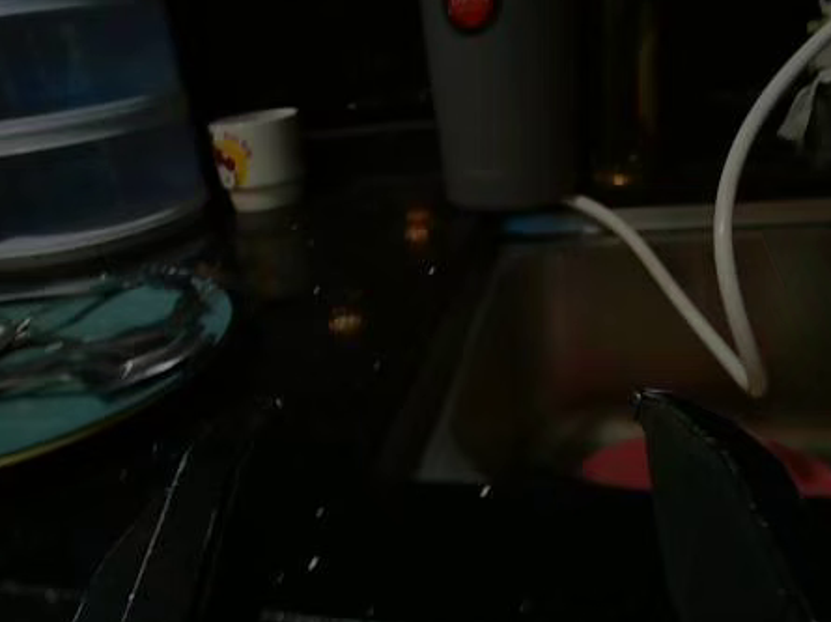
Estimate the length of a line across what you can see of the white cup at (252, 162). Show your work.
Actual span ≈ 7.9 cm
Edges: (217, 168), (302, 154)
Span in the image = √((302 − 217)² + (168 − 154)²) = 86 px
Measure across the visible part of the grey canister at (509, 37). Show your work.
Actual span ≈ 10.7 cm
Edges: (426, 48), (568, 30)
Span in the image = √((568 − 426)² + (48 − 30)²) = 143 px
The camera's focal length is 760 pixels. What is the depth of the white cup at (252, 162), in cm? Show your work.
Depth = focal length × actual span ÷ span in the image = 760 × 7.9 ÷ 86 = 69.8 cm
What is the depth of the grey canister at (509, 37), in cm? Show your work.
Depth = focal length × actual span ÷ span in the image = 760 × 10.7 ÷ 143 = 56.9 cm
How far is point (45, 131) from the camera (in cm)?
59.8
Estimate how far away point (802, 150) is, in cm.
60.5
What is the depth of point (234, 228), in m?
0.660
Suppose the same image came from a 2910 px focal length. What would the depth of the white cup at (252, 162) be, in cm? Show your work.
Depth = focal length × actual span ÷ span in the image = 2910 × 7.9 ÷ 86 = 267.3 cm
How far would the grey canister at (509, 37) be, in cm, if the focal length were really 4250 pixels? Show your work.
Depth = focal length × actual span ÷ span in the image = 4250 × 10.7 ÷ 143 = 318.0 cm
